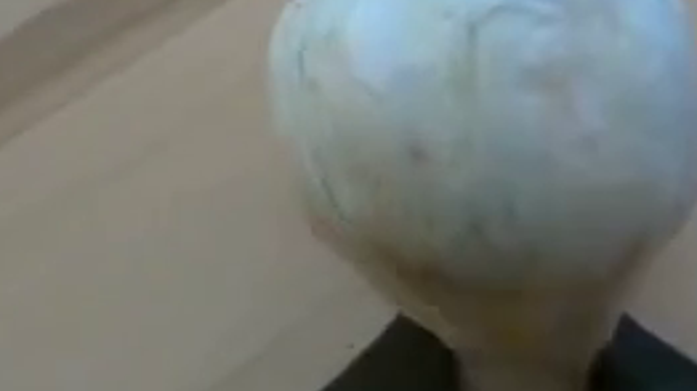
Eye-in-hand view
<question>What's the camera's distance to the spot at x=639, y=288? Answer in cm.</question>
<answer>About 10.9 cm from the camera.</answer>
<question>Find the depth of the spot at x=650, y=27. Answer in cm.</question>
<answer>8.2 cm, roughly.</answer>
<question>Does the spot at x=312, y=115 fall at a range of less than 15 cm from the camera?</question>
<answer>yes</answer>
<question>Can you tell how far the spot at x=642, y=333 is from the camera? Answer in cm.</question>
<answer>9.4 cm.</answer>
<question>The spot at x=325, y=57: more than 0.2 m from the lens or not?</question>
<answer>no</answer>
